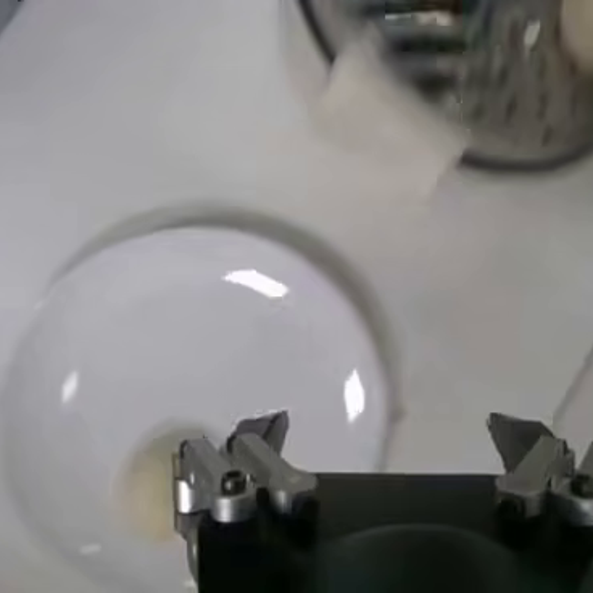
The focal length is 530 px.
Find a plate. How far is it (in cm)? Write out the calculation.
Pixel: (195, 332)
Endpoints: (13, 500), (343, 294)
Size in the image = √((343 - 13)² + (500 - 294)²) = 389 px
Physical size ≈ 31.5 cm
Distance = focal length · physical size / size in the image = 530 · 31.5 / 389 = 42.9 cm
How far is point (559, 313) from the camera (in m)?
0.515
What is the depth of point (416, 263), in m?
0.484
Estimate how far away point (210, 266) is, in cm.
43.6
